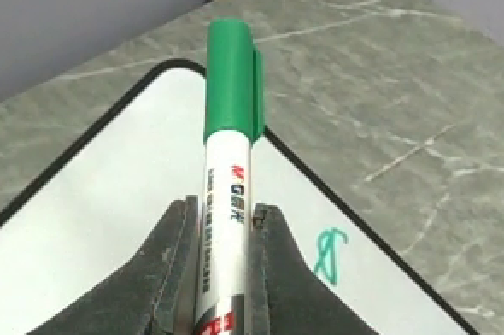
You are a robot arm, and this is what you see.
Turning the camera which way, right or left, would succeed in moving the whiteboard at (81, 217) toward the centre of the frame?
Left.
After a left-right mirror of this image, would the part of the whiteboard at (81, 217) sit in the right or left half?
Right.
